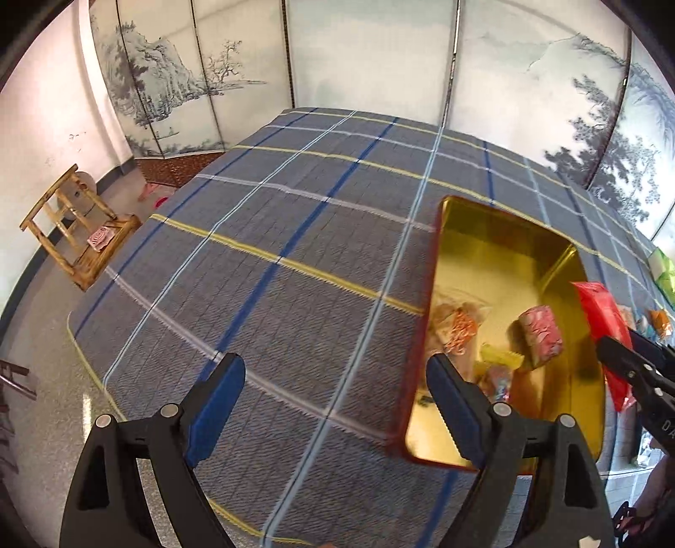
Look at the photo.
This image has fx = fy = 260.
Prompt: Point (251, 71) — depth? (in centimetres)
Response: Approx. 66.4 centimetres

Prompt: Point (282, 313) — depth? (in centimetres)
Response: Approx. 21.8 centimetres

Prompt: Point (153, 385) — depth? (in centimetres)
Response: Approx. 17.5 centimetres

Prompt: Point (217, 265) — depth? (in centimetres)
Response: Approx. 25.0 centimetres

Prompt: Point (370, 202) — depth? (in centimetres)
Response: Approx. 30.0 centimetres

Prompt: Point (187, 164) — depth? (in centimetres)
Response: Approx. 121.2 centimetres

